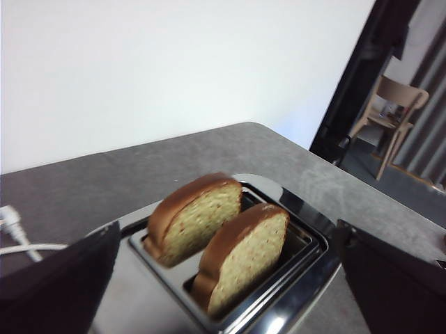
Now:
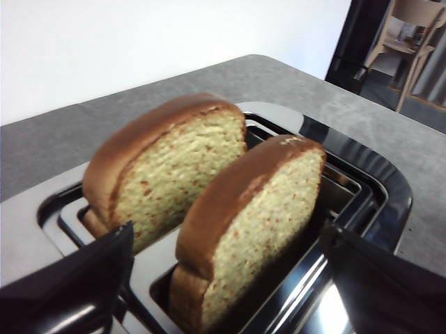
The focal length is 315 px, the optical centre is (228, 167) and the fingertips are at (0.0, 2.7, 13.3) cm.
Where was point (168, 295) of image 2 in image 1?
[190, 291]
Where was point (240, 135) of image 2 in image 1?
[238, 198]
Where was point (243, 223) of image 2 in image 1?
[237, 252]
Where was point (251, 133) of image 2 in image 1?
[244, 197]
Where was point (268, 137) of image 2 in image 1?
[256, 201]
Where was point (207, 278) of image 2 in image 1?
[216, 280]
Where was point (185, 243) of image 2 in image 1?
[206, 259]
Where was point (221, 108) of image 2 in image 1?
[229, 183]
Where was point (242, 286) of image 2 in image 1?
[231, 294]
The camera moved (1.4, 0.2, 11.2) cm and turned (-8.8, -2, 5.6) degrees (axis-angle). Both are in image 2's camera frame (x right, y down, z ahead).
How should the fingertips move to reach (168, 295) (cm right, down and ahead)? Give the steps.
Match in image 1: (190, 291)
Lens distortion: small
Without the rotation = (190, 291) rotated by (8.8, 2, -5.6) degrees = (212, 240)
Disparity in y = 240 − 295 = -55 px
Pixels from centre = 240 − 167 = 73 px
Depth = (focal length × move down − pixels from centre × move ahead) ÷ disparity = (315 × 0.2 − 73 × 11.2) ÷ (-55) = (63 − 817.6) ÷ (-55) = -754.6 ÷ (-55) = 13.7 cm
Right of the camera = (x − centre x) × depth ÷ focal length = (168 − 228) × 13.7 ÷ 315 = -2.6 cm
Down from the camera = (y − centre y) × depth ÷ focal length = (295 − 167) × 13.7 ÷ 315 = 5.6 cm
Offset = (right, down, depth) − fingertips = (-2.6, 5.6, 13.7) − (0.0, 2.7, 13.3) = (-2.6, 2.9, 0.4) cm
Between the fingers? no
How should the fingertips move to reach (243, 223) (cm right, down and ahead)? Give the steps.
Match in image 1: (237, 252)
Lens distortion: small
Without the rotation = (237, 252) rotated by (8.8, 2, -5.6) degrees = (253, 200)
Disparity in y = 200 − 223 = -23 px
Pixels from centre = 200 − 167 = 33 px
Depth = (focal length × move down − pixels from centre × move ahead) ÷ disparity = (315 × 0.2 − 33 × 11.2) ÷ (-23) = (63 − 369.6) ÷ (-23) = -306.6 ÷ (-23) = 13.3 cm
Right of the camera = (x − centre x) × depth ÷ focal length = (243 − 228) × 13.3 ÷ 315 = 0.6 cm
Down from the camera = (y − centre y) × depth ÷ focal length = (223 − 167) × 13.3 ÷ 315 = 2.4 cm
Offset = (right, down, depth) − fingertips = (0.6, 2.4, 13.3) − (0.0, 2.7, 13.3) = (0.6, -0.3, 0.0) cm
Between the fingers? yes
